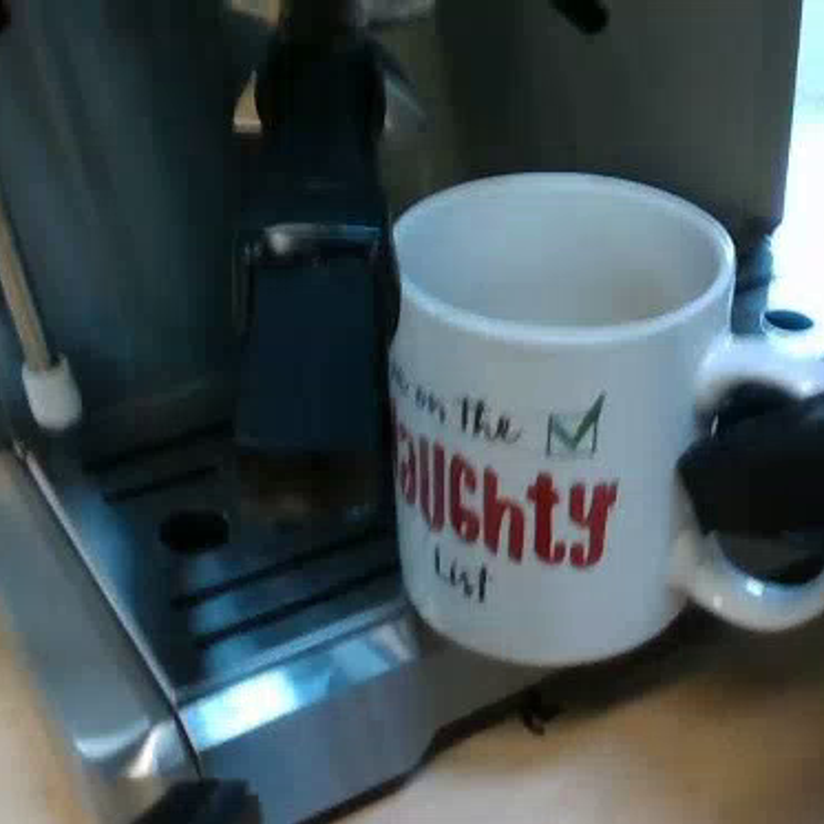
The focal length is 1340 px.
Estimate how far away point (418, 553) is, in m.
0.329
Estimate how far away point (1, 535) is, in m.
0.366
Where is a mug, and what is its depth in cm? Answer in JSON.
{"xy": [568, 352], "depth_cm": 27.5}
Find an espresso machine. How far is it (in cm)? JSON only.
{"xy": [140, 208], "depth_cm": 35.4}
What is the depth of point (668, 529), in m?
0.318
